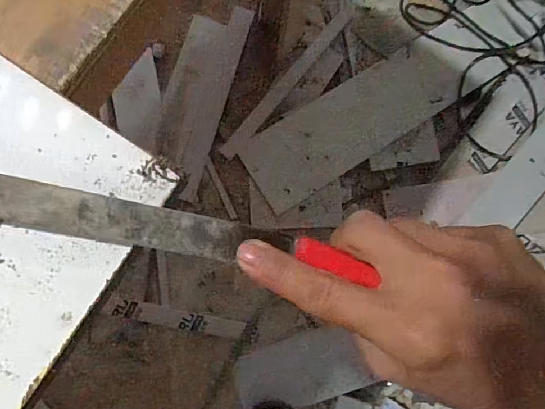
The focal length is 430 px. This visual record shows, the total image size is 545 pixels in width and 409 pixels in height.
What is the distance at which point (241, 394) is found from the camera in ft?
3.188

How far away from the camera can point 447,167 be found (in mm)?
1015

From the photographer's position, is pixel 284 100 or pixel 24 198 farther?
pixel 284 100

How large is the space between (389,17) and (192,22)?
1.536 ft

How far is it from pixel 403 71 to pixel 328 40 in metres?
0.196

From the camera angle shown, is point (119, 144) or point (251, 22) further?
point (251, 22)

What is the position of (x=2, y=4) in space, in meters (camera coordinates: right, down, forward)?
(-0.152, -0.113, 0.241)

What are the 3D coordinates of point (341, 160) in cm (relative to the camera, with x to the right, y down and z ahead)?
(16.4, -10.5, 102.2)

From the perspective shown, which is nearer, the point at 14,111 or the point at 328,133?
the point at 14,111

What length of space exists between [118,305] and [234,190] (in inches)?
14.28

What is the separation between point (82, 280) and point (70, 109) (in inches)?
3.41

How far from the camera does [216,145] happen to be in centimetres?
100.6

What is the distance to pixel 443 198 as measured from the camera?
0.965m

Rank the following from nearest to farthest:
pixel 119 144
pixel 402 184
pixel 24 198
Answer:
pixel 24 198 → pixel 119 144 → pixel 402 184

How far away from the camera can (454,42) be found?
1.057m

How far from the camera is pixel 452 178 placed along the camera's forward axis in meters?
0.986

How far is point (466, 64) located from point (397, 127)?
0.238 meters

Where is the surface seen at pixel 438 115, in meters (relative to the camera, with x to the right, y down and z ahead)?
(0.401, -0.215, 1.034)

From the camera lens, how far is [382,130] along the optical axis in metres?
1.034

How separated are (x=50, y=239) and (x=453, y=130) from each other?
101.0 cm

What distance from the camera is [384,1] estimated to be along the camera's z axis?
104.1 cm

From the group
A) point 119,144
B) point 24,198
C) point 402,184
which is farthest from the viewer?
point 402,184

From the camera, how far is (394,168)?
3.356 feet
